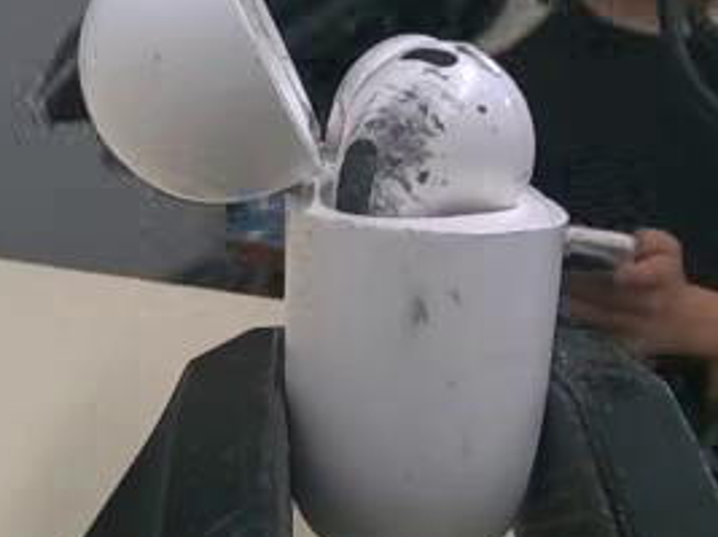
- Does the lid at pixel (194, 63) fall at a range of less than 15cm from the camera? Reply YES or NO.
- YES
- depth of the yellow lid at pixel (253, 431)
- I'd need a view that shows the yellow lid, and this one doesn't.
